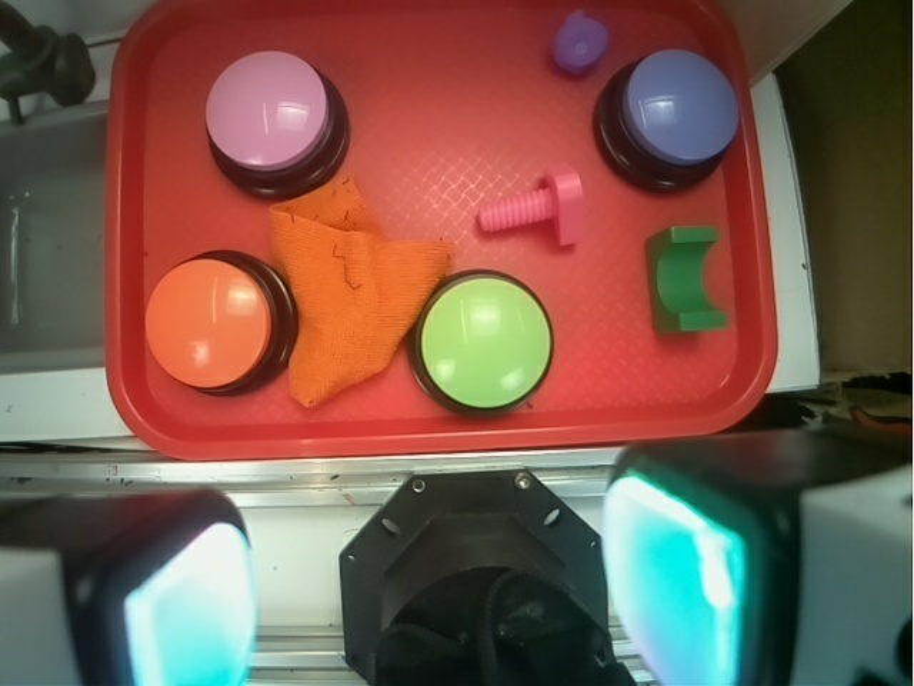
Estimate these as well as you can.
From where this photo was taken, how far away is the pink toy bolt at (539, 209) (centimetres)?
26 cm
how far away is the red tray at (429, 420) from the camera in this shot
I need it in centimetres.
27 cm
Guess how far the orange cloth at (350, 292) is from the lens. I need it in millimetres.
243 mm
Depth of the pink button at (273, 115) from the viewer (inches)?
9 in
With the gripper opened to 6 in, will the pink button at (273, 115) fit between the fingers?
Yep
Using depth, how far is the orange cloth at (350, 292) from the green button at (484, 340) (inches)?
3 in
